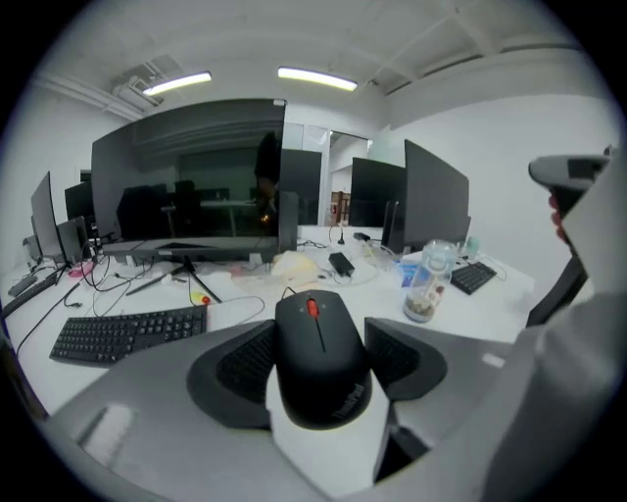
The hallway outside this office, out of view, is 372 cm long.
The point at [286, 150] and the point at [261, 123]: which one is nearer to the camera?
the point at [261, 123]

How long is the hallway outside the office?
372 cm

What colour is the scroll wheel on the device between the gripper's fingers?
Red

Need the farther of the black computer mouse at [319, 359] and the point at [347, 172] from the camera.
the point at [347, 172]

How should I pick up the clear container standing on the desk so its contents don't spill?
Hold it gently around its sides and keep it upright as you lift.

Estimate the true distance between the black computer mouse at [319, 359] and the point at [347, 172]. Measure in mm.
3378 millimetres

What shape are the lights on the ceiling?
They are long, narrow strips.

